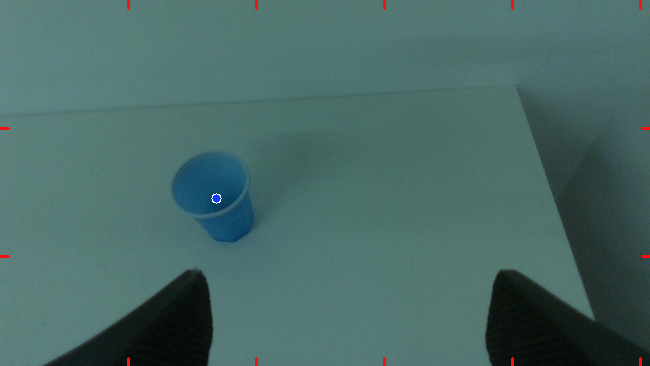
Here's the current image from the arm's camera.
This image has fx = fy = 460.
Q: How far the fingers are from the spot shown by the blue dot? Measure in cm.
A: 37.7 cm
